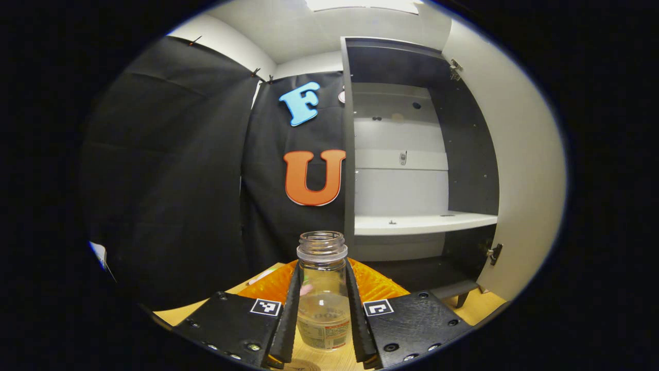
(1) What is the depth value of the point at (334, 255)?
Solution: around 12.6cm
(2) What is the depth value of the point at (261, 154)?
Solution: around 85.4cm
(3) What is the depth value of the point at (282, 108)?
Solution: around 86.2cm
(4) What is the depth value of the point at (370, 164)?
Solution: around 55.7cm
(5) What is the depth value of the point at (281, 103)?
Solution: around 86.5cm
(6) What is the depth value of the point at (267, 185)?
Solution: around 84.4cm
